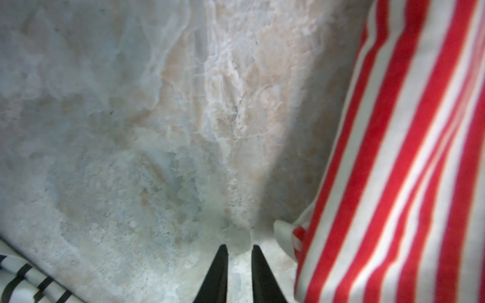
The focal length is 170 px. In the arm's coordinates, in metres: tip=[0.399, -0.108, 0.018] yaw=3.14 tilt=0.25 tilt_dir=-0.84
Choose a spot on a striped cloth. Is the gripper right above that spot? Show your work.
Striped cloth: at (386, 239)
Where the gripper would land: (242, 240)
Offset right in the picture ≈ 0.054 m
Offset up in the picture ≈ 0.032 m
Picture right, in the arm's axes = (cos(yaw), sin(yaw)) = (cos(3.14), sin(3.14)) = (-1.000, 0.002)
Picture up, in the arm's axes = (-sin(yaw), cos(yaw)) = (-0.002, -1.000)
Move = offset right × picture right + offset up × picture up = 0.054 × (-1.000, 0.002) + 0.032 × (-0.002, -1.000) = (-0.054, -0.032) m
New position = tip + move = (0.399, -0.108) + (-0.054, -0.032) = (0.345, -0.140) m
Length of the move = √((-0.054)² + (-0.032)²) = 0.063 m
Lined up (within 0.02 m)? 0.063 ≥ 0.02, so no
